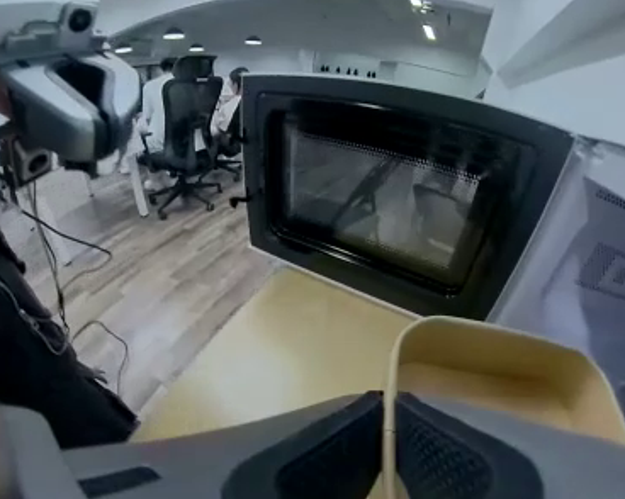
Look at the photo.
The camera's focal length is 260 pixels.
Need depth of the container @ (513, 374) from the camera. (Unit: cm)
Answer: 11.7
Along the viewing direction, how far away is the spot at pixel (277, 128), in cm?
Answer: 30.2
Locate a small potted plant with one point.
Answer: Not in the image
